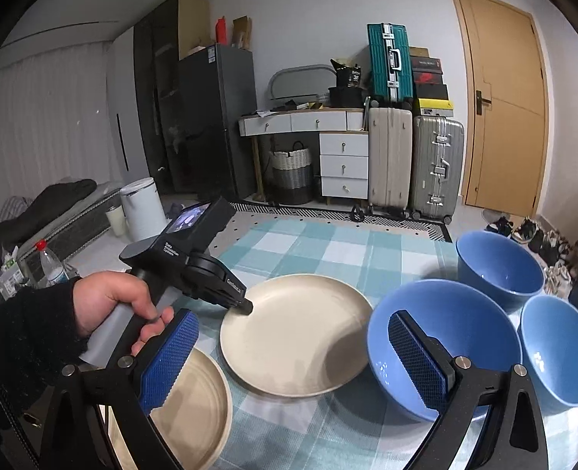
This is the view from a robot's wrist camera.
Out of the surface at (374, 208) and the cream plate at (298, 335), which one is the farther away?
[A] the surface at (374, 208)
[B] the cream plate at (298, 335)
A
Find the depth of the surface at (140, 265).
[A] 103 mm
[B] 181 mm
B
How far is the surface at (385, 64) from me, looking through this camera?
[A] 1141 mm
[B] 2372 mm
A
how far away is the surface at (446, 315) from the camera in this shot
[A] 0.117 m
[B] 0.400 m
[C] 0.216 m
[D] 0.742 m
C
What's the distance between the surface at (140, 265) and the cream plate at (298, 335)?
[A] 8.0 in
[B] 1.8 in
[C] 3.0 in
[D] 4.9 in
A
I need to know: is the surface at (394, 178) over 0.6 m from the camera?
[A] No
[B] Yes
B
